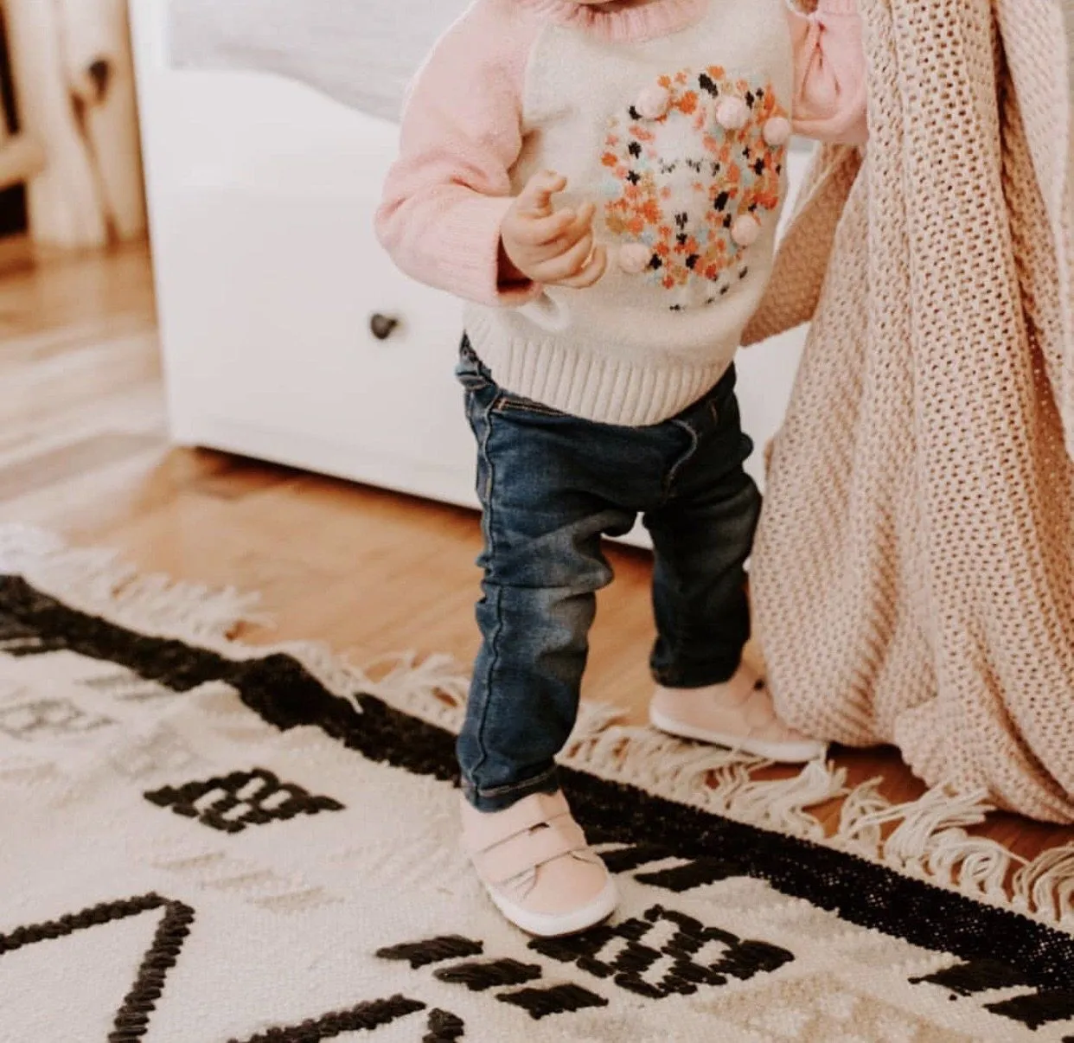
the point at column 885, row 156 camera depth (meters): 1.43
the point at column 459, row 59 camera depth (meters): 1.34
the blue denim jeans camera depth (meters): 1.46
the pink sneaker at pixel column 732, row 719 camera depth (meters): 1.65
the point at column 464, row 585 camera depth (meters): 1.92
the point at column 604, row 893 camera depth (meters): 1.45
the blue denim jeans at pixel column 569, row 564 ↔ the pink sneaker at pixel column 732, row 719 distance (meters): 0.26
